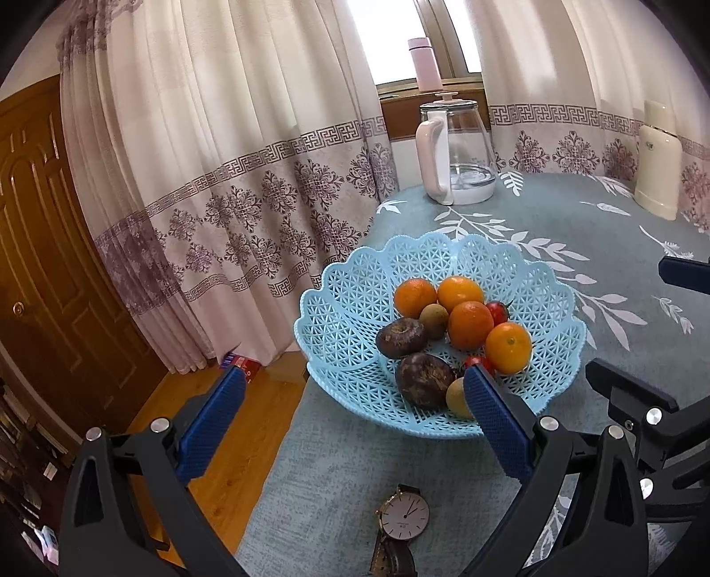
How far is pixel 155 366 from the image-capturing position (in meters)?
1.31

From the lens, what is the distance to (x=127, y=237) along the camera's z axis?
0.90m

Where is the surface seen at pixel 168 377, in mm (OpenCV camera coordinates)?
(-1134, 534, 1351)

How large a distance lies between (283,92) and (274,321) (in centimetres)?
84.5

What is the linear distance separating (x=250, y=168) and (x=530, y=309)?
0.73 meters

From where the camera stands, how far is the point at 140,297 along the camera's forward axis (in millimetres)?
1034

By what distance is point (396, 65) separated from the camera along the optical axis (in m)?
0.61

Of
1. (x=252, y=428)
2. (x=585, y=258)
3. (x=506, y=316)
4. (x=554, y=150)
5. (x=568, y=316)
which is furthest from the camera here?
(x=252, y=428)

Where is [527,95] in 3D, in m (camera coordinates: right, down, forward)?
(0.423, -0.471, 0.428)

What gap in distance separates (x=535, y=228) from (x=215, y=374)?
147.4 cm

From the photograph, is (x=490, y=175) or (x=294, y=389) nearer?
(x=490, y=175)

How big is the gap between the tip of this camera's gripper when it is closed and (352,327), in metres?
0.10

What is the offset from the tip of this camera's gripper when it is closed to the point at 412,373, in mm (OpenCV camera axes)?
(38, 17, 33)

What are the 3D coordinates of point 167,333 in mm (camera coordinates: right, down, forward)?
(-942, 217, 1152)

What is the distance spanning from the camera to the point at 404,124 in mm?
593

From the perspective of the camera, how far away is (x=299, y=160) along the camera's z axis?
666 mm

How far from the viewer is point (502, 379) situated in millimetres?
167

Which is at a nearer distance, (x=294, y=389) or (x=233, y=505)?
(x=233, y=505)

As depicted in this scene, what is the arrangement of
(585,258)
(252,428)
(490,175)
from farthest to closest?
(252,428)
(490,175)
(585,258)

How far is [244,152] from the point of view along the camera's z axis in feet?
2.10

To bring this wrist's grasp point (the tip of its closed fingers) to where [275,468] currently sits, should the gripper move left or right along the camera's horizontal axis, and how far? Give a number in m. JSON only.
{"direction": "left", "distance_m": 0.058}

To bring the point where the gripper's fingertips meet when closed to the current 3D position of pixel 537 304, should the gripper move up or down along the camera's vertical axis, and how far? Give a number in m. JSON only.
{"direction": "up", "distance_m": 0.023}

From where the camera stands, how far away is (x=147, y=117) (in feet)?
2.11

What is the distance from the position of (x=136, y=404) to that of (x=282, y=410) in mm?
1030

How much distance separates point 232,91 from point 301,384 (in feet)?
3.65

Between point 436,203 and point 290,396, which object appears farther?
point 290,396

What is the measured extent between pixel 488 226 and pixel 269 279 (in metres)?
0.67
